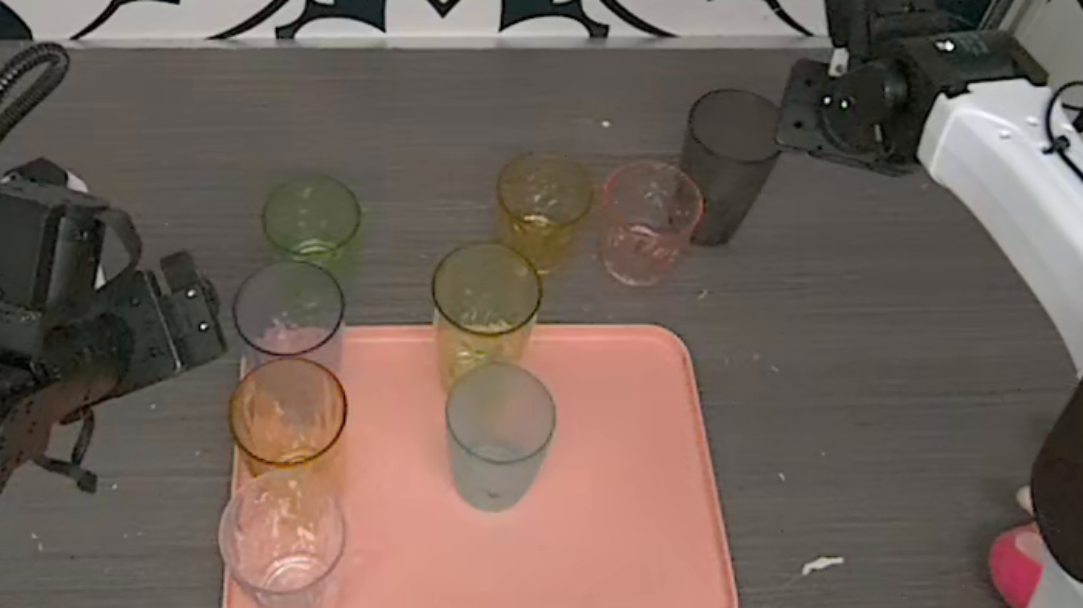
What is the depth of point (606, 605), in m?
0.86
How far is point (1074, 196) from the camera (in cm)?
57.0
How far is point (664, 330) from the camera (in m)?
1.01
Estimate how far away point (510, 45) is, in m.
1.29
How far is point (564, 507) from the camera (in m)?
0.92
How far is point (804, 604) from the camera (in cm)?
87.6
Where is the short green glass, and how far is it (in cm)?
(304, 217), 102.4 cm
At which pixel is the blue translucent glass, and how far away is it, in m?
(279, 305), 0.881 m
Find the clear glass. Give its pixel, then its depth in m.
(290, 553), 0.879 m
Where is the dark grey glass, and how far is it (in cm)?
(737, 136), 99.1 cm
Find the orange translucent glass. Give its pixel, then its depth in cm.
(281, 417), 88.4 cm
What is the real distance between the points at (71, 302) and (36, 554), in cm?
40.5
